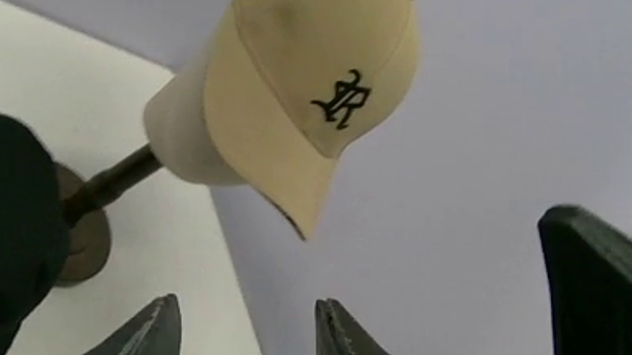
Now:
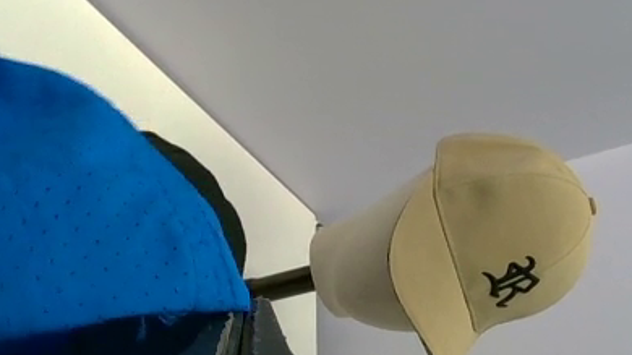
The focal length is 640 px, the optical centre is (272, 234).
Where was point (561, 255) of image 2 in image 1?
[386, 55]
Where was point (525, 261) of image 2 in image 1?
[350, 76]
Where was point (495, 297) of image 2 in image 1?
[332, 121]
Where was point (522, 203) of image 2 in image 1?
[331, 13]
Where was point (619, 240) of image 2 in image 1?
[471, 4]
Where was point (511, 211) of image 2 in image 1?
[321, 26]
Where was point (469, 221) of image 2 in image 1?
[282, 50]
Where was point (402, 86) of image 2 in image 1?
out of view
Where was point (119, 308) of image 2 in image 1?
out of view
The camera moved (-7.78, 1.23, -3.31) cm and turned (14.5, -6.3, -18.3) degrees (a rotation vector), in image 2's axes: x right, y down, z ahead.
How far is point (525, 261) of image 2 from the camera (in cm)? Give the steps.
Match in image 1: (350, 76)
Lens distortion: small
Without the rotation = (350, 76) rotated by (-14.5, 6.3, 18.3) degrees = (439, 280)
Parallax in x = 439 − 525 = -86 px
Pixels from centre = 439 − 272 = 167 px
Depth = (focal length × move right − pixels from centre × move ahead) ÷ parallax = (640 × (-7.78) − 167 × (-3.31)) ÷ (-86) = (-4979.2 − (-552.77)) ÷ (-86) = -4426.43 ÷ (-86) = 51.5 cm
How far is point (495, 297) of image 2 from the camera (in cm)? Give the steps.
Match in image 1: (332, 121)
Lens distortion: small
Without the rotation = (332, 121) rotated by (-14.5, 6.3, 18.3) degrees = (410, 317)
Parallax in x = 410 − 495 = -85 px
Pixels from centre = 410 − 272 = 138 px
Depth = (focal length × move right − pixels from centre × move ahead) ÷ parallax = (640 × (-7.78) − 138 × (-3.31)) ÷ (-85) = (-4979.2 − (-456.78)) ÷ (-85) = -4522.42 ÷ (-85) = 53.2 cm
